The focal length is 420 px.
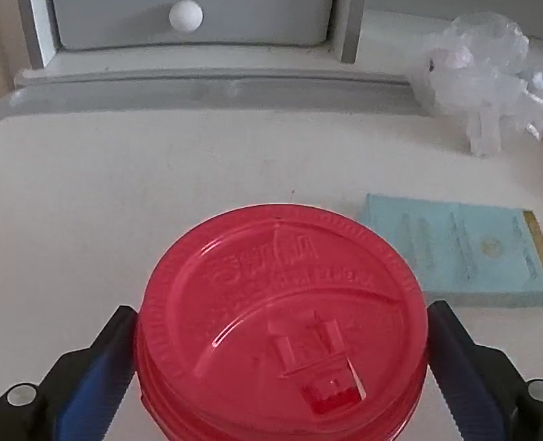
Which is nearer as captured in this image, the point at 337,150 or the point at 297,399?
the point at 297,399

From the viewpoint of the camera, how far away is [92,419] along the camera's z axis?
0.078 metres

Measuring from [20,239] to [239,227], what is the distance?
5.52 inches

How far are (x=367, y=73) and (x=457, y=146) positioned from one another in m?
0.098

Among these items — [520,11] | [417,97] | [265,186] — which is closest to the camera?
[265,186]

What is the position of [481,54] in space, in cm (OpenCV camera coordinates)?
(17.4, -13.5, 29.4)

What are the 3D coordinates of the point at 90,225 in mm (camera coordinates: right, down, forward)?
(-94, 3, 201)

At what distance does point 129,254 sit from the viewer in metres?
0.192

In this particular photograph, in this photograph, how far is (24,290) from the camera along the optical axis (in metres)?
0.174

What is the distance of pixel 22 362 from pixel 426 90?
0.926 feet

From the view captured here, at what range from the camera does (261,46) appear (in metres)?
0.327

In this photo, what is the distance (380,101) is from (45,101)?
0.814ft

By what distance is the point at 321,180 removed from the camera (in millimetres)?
231

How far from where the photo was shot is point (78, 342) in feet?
0.529

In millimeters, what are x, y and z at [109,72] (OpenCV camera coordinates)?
(-127, -114, 292)

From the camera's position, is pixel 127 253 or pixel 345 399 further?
pixel 127 253

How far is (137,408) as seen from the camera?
0.147 metres

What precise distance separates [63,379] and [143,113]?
0.217m

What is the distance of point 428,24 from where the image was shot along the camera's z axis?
16.24 inches

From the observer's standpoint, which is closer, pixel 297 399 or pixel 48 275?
pixel 297 399

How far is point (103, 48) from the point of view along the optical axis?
0.314 meters

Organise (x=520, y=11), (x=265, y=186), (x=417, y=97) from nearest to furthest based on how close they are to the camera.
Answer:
1. (x=265, y=186)
2. (x=417, y=97)
3. (x=520, y=11)

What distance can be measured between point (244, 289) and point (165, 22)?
26.9cm
